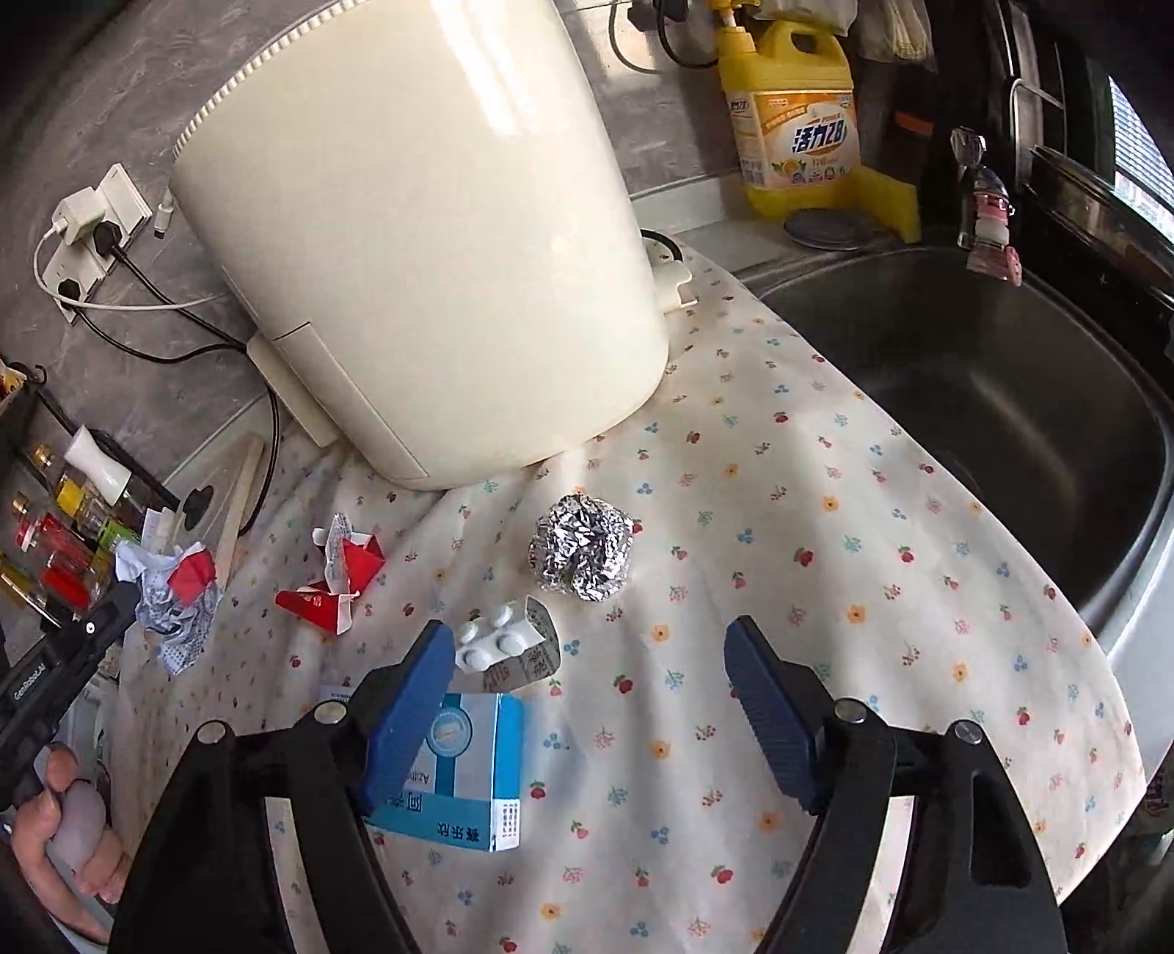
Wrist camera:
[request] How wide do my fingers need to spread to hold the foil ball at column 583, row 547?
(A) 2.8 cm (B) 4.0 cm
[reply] B
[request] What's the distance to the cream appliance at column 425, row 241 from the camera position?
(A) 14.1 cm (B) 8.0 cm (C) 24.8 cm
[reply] A
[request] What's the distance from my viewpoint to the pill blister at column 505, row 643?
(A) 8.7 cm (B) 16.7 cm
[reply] B
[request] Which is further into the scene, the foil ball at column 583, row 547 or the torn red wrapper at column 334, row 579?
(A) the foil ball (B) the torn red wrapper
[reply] B
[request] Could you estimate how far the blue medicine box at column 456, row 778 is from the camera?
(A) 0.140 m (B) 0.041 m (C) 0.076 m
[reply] A
